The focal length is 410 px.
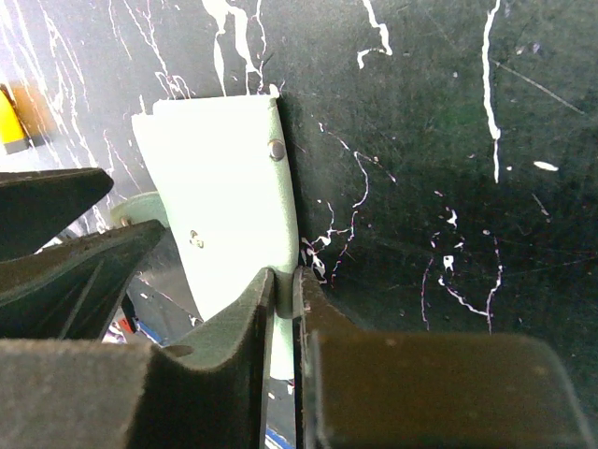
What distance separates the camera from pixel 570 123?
0.252 feet

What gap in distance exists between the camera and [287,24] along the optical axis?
0.113 metres

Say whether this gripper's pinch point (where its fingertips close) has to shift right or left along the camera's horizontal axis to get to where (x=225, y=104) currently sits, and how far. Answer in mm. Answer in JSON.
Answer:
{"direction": "left", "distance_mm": 19}

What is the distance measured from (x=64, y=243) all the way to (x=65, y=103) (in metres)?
0.137

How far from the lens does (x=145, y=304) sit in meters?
0.337

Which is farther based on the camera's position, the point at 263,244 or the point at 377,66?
the point at 263,244

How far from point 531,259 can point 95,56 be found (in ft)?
0.688

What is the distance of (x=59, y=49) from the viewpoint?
0.748 ft

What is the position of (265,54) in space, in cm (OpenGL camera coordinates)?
(-1.0, 5.2, -12.4)

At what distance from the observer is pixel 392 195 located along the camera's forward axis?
113 mm

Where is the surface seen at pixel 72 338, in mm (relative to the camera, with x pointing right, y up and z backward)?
(-94, -47, -167)

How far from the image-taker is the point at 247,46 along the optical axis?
0.418ft

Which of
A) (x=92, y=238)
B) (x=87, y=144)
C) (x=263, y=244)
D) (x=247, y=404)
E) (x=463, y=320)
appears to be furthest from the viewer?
(x=87, y=144)

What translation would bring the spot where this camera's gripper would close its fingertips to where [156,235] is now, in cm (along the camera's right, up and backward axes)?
(-6.2, 1.4, -4.3)

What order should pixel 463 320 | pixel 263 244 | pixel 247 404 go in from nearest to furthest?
pixel 247 404 → pixel 463 320 → pixel 263 244

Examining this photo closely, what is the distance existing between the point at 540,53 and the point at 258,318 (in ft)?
0.281

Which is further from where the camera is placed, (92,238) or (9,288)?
(92,238)

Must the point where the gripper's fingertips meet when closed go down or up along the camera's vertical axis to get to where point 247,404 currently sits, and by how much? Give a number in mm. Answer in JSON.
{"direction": "down", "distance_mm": 18}

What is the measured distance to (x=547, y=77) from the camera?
7.6cm

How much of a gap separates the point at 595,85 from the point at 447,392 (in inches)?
2.75

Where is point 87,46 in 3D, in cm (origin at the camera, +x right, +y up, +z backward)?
(-10.6, 8.9, -20.3)

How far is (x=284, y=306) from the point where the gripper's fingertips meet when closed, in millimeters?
11

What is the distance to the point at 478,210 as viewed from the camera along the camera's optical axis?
0.097 meters

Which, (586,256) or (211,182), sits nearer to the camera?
(586,256)

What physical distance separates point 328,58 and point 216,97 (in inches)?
2.18

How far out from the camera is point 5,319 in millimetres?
143

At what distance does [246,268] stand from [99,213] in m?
0.196
